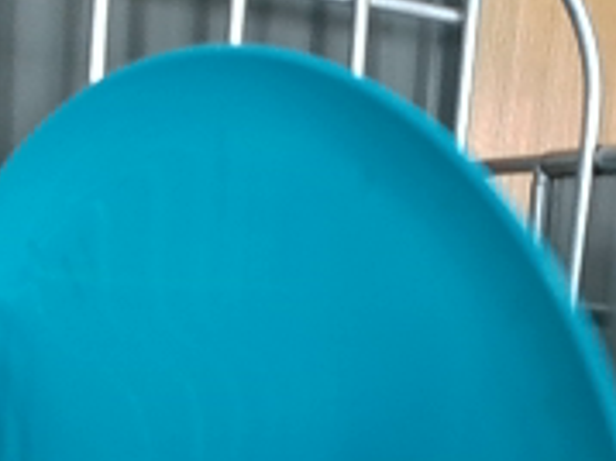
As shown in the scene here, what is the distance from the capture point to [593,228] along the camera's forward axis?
9.78 inches

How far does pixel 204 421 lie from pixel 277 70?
2.47 inches

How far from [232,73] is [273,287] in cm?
3.5

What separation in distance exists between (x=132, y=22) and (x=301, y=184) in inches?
4.21

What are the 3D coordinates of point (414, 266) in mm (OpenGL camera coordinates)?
(16, -5, -156)

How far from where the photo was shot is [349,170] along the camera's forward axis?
0.16 meters

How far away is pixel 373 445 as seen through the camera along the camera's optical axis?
6.35 inches

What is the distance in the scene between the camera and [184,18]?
0.861 feet

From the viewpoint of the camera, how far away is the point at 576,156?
24.8 centimetres

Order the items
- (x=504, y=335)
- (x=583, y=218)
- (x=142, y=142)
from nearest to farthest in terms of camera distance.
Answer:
(x=504, y=335), (x=142, y=142), (x=583, y=218)

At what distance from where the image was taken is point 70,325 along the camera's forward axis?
204 mm

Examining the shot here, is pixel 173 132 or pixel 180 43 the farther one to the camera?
pixel 180 43

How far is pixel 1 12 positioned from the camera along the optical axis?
0.25 meters

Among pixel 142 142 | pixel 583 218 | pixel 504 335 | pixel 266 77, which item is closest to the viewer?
pixel 504 335

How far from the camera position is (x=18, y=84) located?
24.9 cm

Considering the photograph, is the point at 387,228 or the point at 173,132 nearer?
the point at 387,228

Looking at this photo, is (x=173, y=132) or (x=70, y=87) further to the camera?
(x=70, y=87)

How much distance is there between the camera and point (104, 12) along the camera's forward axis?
0.748 feet

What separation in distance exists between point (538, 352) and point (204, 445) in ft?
0.23

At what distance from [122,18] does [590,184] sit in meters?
0.12

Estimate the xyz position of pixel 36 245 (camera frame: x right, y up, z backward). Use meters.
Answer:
(-0.052, -0.003, -0.206)

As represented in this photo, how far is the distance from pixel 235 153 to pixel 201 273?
2.3cm

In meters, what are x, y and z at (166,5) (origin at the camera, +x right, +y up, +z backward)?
(-0.034, 0.054, -0.261)
